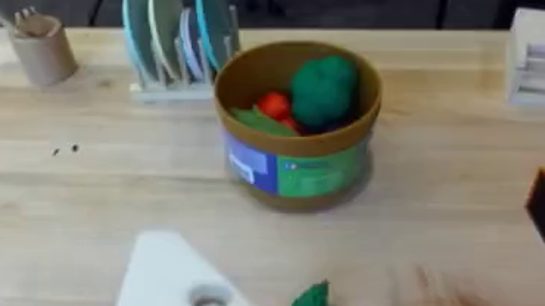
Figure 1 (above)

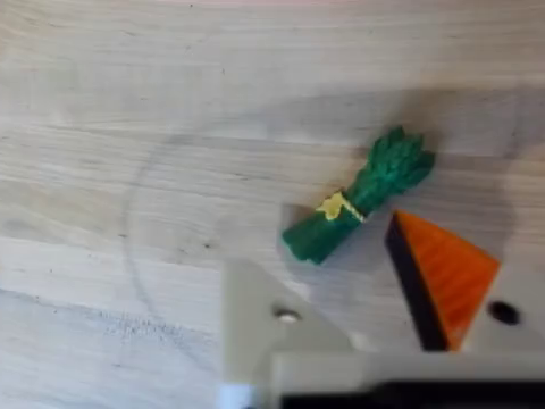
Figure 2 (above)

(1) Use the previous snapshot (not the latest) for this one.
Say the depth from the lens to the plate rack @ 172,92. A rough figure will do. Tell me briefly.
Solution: Roughly 59 cm from the viewpoint.
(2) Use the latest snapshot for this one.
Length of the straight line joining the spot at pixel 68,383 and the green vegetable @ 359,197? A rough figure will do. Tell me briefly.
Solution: I get 28 cm.
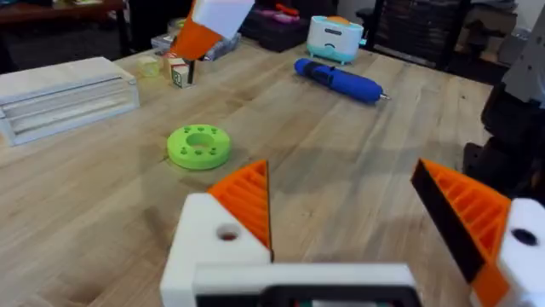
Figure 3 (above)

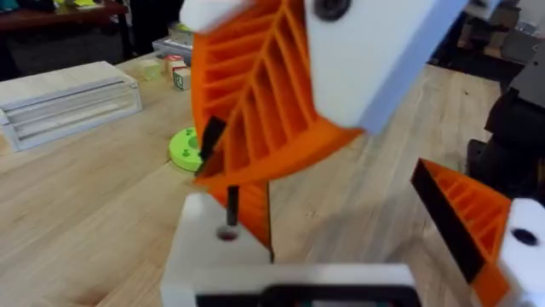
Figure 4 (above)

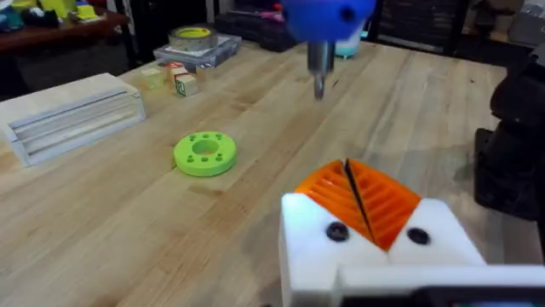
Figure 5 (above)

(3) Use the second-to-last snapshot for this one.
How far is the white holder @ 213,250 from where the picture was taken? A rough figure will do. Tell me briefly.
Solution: I'd estimate 10 cm.
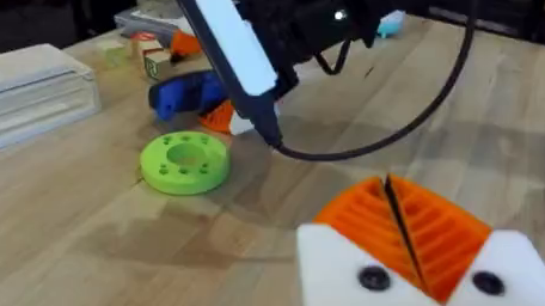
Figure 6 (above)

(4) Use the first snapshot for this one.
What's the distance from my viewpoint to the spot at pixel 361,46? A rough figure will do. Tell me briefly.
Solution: I'd say 66 cm.
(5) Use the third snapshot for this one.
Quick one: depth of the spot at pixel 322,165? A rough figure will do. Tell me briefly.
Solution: Approximately 46 cm.
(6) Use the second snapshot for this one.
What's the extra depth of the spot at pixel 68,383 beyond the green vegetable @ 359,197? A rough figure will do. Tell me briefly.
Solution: By about 9 cm.
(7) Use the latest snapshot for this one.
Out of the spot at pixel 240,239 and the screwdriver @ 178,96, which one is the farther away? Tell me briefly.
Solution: The screwdriver @ 178,96 is further.
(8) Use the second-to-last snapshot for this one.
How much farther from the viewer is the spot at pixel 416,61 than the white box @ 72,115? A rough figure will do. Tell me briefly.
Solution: Around 34 cm deeper.
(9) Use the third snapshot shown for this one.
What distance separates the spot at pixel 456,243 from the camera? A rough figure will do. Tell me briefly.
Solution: Estimated at 16 cm.
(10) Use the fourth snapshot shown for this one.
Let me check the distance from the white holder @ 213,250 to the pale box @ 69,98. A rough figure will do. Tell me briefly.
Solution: Roughly 47 cm in a straight line.
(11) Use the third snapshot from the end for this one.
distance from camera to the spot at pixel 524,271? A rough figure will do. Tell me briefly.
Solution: I'd estimate 12 cm.
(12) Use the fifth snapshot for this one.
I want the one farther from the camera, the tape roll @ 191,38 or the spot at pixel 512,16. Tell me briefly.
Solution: The spot at pixel 512,16 is farther.
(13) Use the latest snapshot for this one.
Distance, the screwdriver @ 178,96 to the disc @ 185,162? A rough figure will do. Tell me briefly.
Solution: It comes to 8 cm.
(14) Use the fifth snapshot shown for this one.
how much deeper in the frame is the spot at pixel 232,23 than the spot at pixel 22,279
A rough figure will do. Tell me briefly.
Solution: Something like 55 cm.
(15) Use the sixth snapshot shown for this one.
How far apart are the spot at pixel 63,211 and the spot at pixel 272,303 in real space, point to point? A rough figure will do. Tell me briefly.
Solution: 21 cm
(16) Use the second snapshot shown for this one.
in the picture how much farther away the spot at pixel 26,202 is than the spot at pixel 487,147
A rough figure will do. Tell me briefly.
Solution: My estimate is 8 cm.
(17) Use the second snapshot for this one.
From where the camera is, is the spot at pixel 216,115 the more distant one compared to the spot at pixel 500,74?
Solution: yes
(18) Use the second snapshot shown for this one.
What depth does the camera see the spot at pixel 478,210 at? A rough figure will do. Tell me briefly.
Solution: It's about 25 cm away.
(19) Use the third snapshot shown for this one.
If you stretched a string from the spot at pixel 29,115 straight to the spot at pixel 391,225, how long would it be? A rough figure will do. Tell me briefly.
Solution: They're about 50 cm apart.
